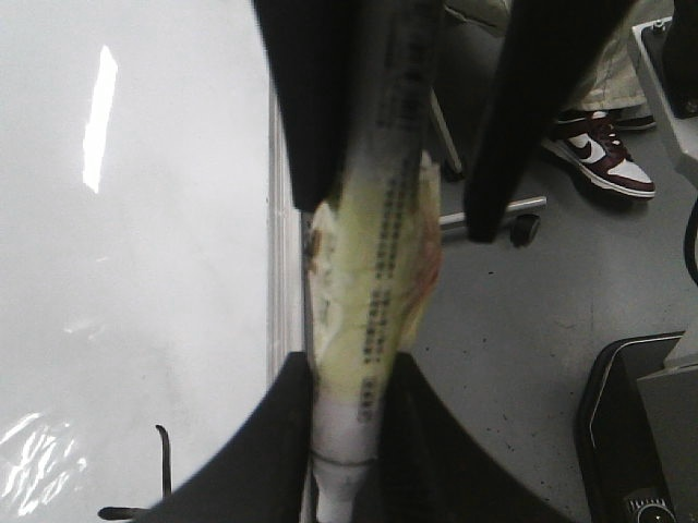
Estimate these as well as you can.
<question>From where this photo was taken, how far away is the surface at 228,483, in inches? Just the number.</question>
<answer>2.7</answer>
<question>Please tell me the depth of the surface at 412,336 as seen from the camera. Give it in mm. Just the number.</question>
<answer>113</answer>
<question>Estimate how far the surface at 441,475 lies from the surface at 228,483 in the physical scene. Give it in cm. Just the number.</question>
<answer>2.8</answer>
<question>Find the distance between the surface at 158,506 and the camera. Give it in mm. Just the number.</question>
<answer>63</answer>
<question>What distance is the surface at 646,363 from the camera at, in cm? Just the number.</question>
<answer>86.3</answer>
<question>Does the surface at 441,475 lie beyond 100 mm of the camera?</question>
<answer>Nope</answer>
